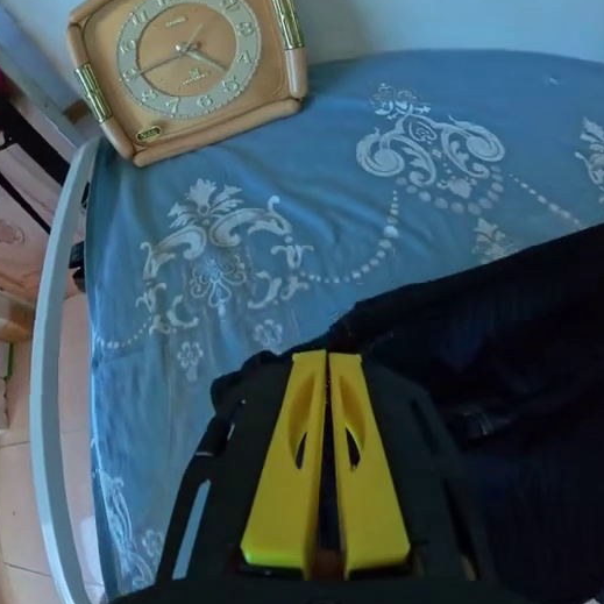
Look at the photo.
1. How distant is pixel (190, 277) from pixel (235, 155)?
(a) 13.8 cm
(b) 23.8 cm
b
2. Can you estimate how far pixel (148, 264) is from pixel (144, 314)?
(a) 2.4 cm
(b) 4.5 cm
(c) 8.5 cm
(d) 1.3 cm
c
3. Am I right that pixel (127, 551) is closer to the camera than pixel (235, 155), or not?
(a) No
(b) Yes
b
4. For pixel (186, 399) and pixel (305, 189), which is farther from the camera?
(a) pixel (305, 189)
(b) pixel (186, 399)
a
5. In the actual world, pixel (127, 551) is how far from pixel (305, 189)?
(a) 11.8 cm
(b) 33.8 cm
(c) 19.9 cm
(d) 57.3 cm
d
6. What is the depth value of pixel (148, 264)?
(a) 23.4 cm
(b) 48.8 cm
b
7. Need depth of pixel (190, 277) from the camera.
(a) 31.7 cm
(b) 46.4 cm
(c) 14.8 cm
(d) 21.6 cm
b
